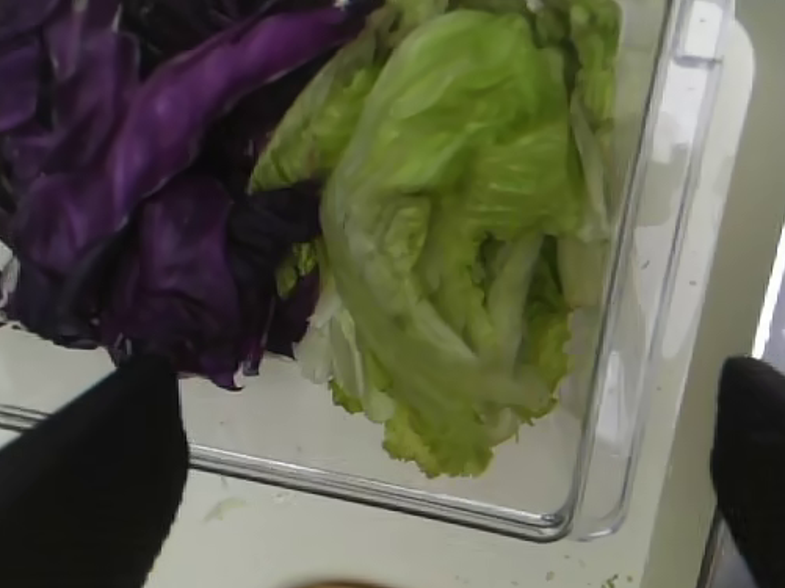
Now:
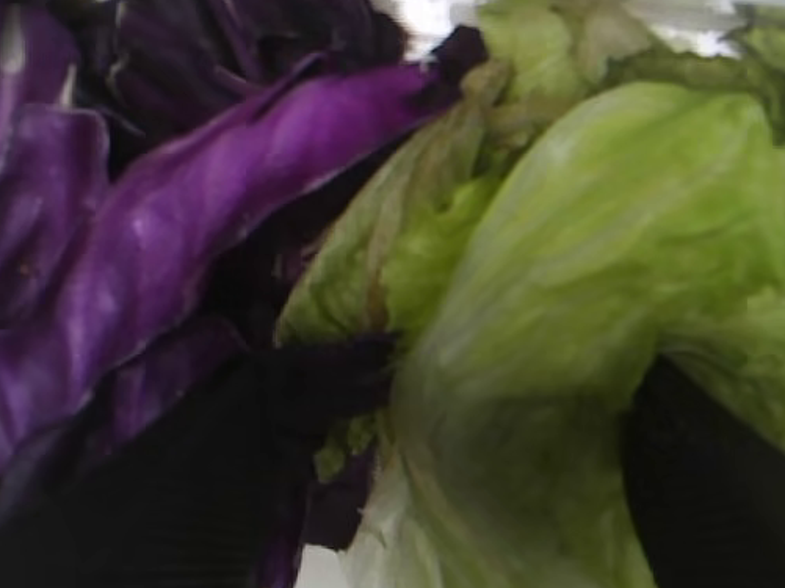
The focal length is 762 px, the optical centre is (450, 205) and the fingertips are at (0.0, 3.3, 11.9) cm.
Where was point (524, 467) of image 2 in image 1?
[399, 246]
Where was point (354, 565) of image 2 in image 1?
[303, 353]
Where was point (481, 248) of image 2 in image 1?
[369, 107]
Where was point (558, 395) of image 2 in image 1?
[412, 192]
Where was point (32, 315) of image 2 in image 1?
[90, 166]
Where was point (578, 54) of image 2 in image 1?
[439, 0]
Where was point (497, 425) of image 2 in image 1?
[381, 219]
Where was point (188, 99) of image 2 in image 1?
[191, 30]
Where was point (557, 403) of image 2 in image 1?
[416, 205]
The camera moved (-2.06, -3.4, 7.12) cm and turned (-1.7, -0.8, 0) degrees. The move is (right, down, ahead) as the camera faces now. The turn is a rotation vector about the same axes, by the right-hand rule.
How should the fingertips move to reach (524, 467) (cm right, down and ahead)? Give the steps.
Same point in image 1: (399, 246)
Lens distortion: small
Without the rotation = (399, 246) rotated by (1.7, 0.8, 0) degrees = (410, 223)
Disparity in y = 223 - 467 = -244 px
Pixels from centre = 223 - 205 = 18 px
Depth = (focal length * move down - pixels from centre * move ahead) / disparity = (762 * (-3.4) - 18 * 7.12) / (-244) = (-2590.8 - 128.16) / (-244) = -2718.96 / (-244) = 11.1 cm
Right of the camera = (x - centre x) * depth / focal length = (524 - 450) * 11.1 / 762 = 1.1 cm
Down from the camera = (y - centre y) * depth / focal length = (467 - 205) * 11.1 / 762 = 3.8 cm
From the fingertips = (right, down, depth) - fingertips = (1.1, 3.8, 11.1) - (0.0, 3.3, 11.9) = (1.1, 0.5, -0.8) cm
Between the fingers? yes
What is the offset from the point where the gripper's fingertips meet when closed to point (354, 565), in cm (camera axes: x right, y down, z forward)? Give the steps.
Same point in image 1: (303, 353)
Lens distortion: small
Without the rotation = (303, 353) rotated by (1.7, 0.8, 0) degrees = (315, 329)
Disparity in y = 329 - 565 = -236 px
Pixels from centre = 329 - 205 = 124 px
Depth = (focal length * move down - pixels from centre * move ahead) / disparity = (762 * (-3.4) - 124 * 7.12) / (-236) = (-2590.8 - 882.88) / (-236) = -3473.68 / (-236) = 14.7 cm
Right of the camera = (x - centre x) * depth / focal length = (354 - 450) * 14.7 / 762 = -1.9 cm
Down from the camera = (y - centre y) * depth / focal length = (565 - 205) * 14.7 / 762 = 6.9 cm
From the fingertips = (right, down, depth) - fingertips = (-1.9, 6.9, 14.7) - (0.0, 3.3, 11.9) = (-1.9, 3.6, 2.8) cm
Between the fingers? no
